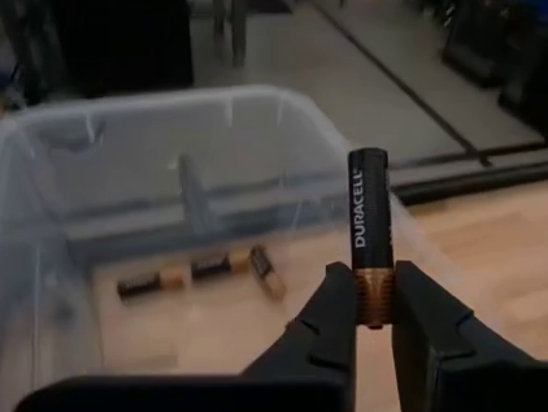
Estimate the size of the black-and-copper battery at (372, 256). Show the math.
Real size ≈ 4.3 cm
Edge pixels: (366, 148), (376, 327)
Apparent size = √((376 − 366)² + (327 − 148)²) = 179 px
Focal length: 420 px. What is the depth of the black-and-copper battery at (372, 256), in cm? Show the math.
Distance = focal length × real size / apparent size = 420 × 4.3 / 179 = 10.1 cm
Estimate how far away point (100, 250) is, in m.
0.339
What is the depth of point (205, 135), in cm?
28.7
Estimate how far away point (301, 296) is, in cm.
34.4
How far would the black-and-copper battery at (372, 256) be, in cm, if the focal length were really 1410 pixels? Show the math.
Distance = focal length × real size / apparent size = 1410 × 4.3 / 179 = 33.9 cm
